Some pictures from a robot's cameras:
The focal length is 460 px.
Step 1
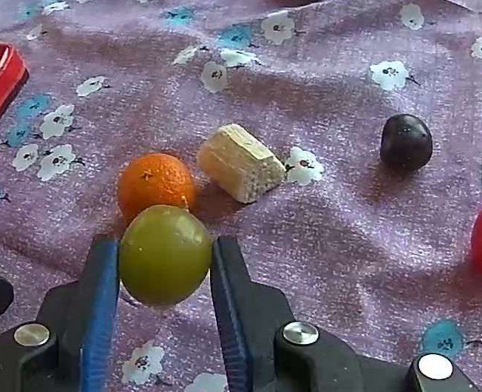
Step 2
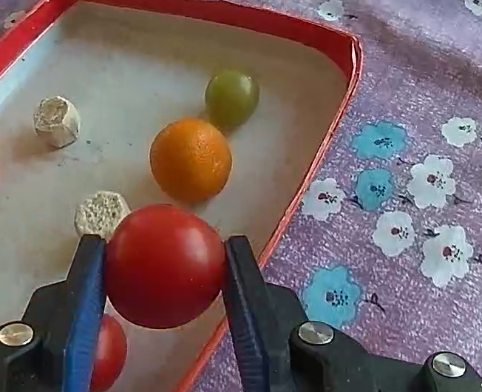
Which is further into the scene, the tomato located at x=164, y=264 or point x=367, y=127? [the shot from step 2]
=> point x=367, y=127
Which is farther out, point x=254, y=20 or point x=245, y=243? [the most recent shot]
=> point x=254, y=20
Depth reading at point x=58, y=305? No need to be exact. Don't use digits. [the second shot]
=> nine centimetres
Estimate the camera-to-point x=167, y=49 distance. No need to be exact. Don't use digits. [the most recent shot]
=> twenty-five centimetres
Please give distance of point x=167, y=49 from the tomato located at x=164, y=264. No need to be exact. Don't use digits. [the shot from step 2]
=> eighteen centimetres
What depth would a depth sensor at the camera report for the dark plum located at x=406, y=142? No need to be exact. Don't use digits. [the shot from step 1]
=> twenty centimetres
